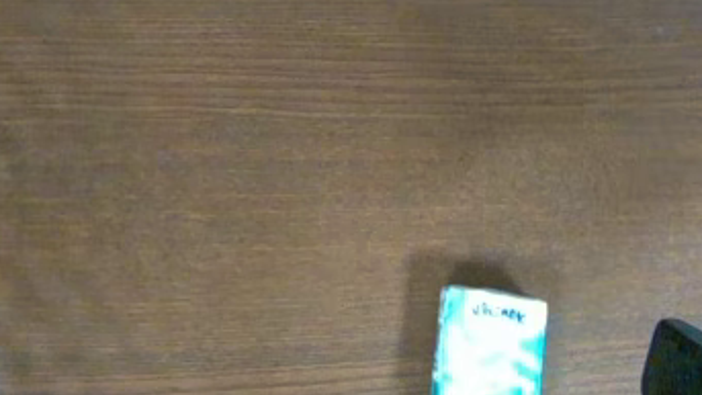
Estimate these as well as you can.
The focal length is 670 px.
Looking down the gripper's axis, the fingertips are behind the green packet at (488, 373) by 179 mm.
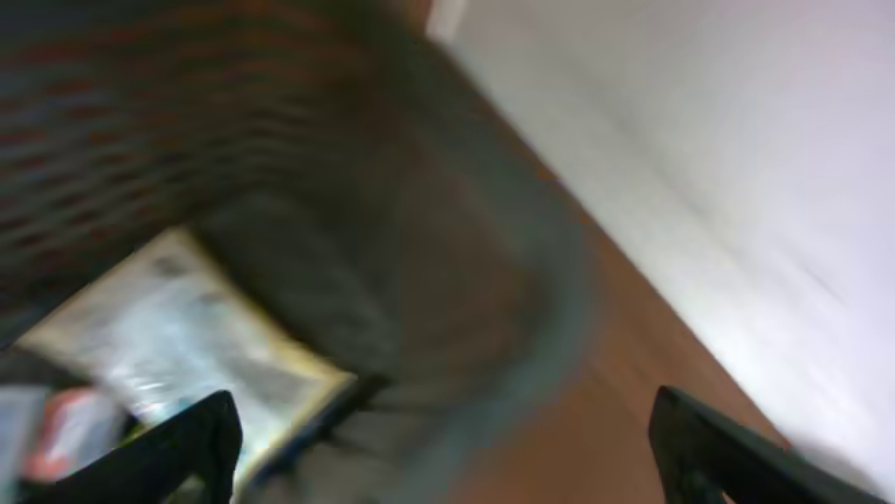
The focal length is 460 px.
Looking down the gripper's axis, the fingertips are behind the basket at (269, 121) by 319 mm.
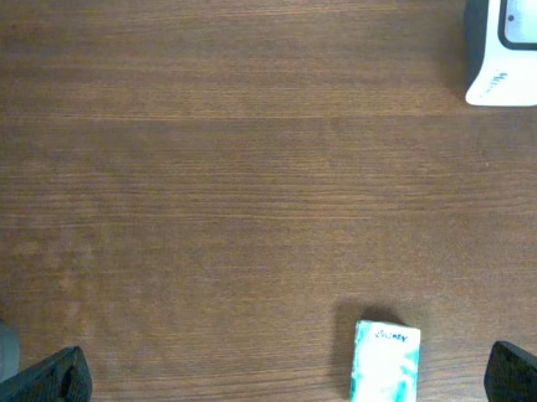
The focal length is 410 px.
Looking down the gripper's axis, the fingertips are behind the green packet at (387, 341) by 195 mm.
